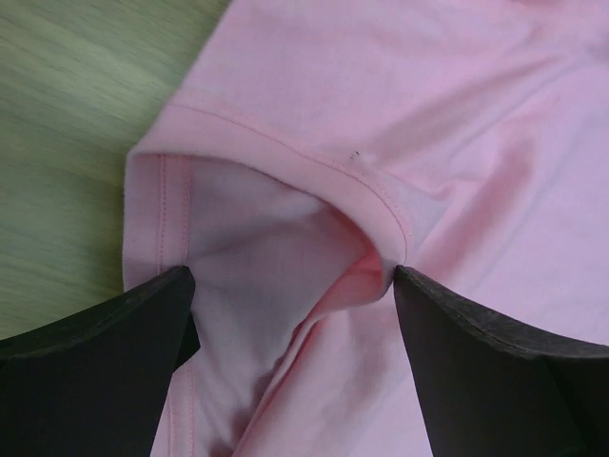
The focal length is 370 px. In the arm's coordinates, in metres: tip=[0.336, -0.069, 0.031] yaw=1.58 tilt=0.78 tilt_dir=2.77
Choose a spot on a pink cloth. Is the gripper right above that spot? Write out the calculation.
Pink cloth: pixel (341, 140)
Spot straight below the gripper: (284, 267)
Gap right in the image ≈ 0.026 m
Gap up in the image ≈ 0.054 m
Image right, in the arm's axes = (cos(yaw), sin(yaw)) = (cos(1.58), sin(1.58)) = (-0.009, 1.000)
Image up, in the arm's axes = (-sin(yaw), cos(yaw)) = (-1.000, -0.009)
Move = gap right * image right + gap up * image up = 0.026 * (-0.009, 1.000) + 0.054 * (-1.000, -0.009) = (-0.054, 0.026) m
Target = tip + move = (0.336, -0.069) + (-0.054, 0.026) = (0.282, -0.043) m
Length of the move = sqrt((-0.054)^2 + 0.026^2) = 0.060 m
Lined up (within 0.02 m)? 0.060 >= 0.02, so no
